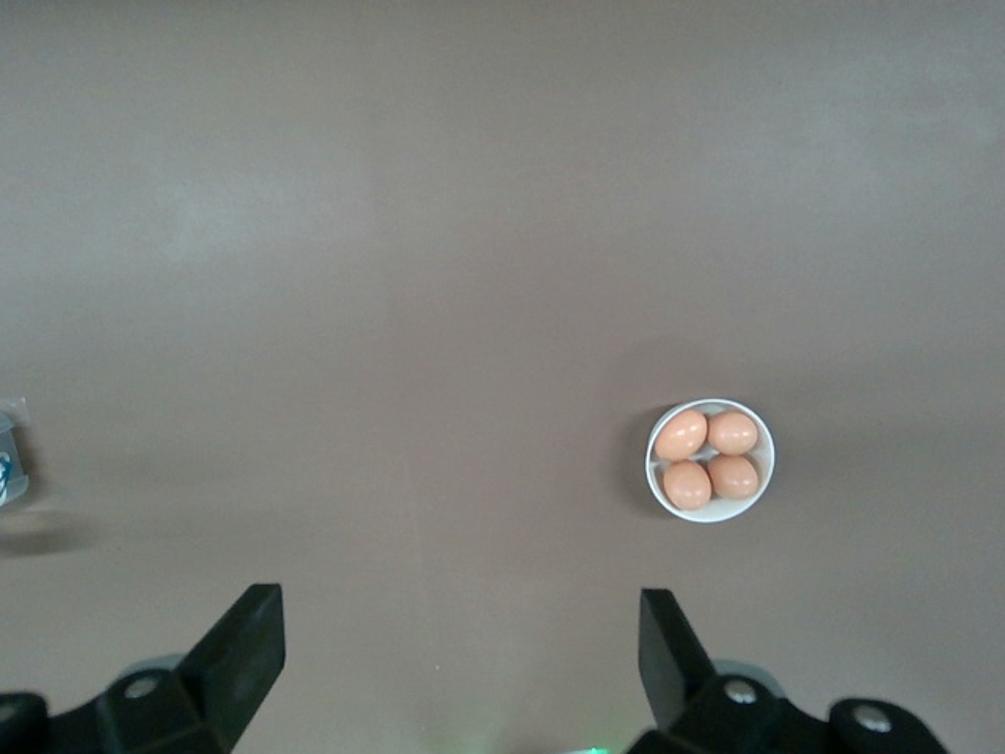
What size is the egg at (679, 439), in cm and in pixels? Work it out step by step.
True size ~ 5.6 cm
Edge pixels: (661, 458), (704, 415)
Size in pixels = sqrt((704 - 661)**2 + (458 - 415)**2) = 61 px
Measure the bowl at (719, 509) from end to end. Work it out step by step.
True size ~ 11.6 cm
Edge pixels: (646, 461), (773, 461)
Size in pixels = 773 - 646 = 127 px
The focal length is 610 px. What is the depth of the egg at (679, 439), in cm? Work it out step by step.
Distance = focal length * true size / size in pixels = 610 * 5.6 / 61 = 56.0 cm
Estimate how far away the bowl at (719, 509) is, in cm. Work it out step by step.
Distance = focal length * true size / size in pixels = 610 * 11.6 / 127 = 55.7 cm
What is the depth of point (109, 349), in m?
0.593
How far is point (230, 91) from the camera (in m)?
0.546
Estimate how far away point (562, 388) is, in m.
0.594
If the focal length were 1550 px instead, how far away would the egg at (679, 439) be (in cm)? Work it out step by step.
Distance = focal length * true size / size in pixels = 1550 * 5.6 / 61 = 142.3 cm
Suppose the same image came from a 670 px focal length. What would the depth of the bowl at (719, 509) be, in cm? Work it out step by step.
Distance = focal length * true size / size in pixels = 670 * 11.6 / 127 = 61.2 cm
